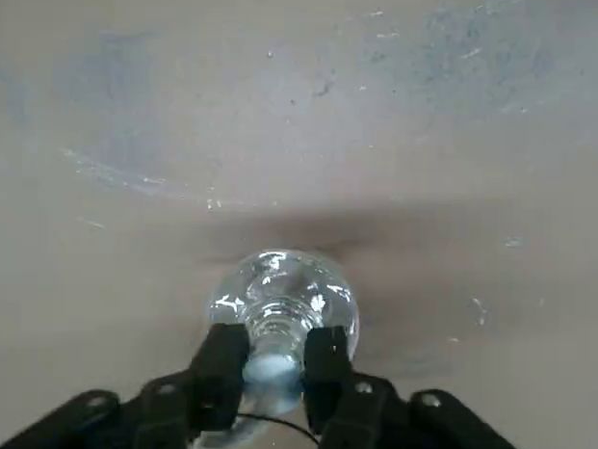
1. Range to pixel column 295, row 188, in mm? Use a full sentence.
Pixel column 295, row 188 appears at a camera distance of 221 mm.
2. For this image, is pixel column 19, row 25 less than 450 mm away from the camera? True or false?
true
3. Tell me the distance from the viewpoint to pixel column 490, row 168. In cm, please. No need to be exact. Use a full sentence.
The distance between the lens and pixel column 490, row 168 is 22 cm.
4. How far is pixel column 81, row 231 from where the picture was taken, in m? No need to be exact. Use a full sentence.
Seen from the camera, pixel column 81, row 231 lies at a depth of 0.23 m.
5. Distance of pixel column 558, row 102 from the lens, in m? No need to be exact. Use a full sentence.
The estimated depth of pixel column 558, row 102 from the camera is 0.21 m.
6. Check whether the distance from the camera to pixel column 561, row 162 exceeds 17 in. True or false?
false
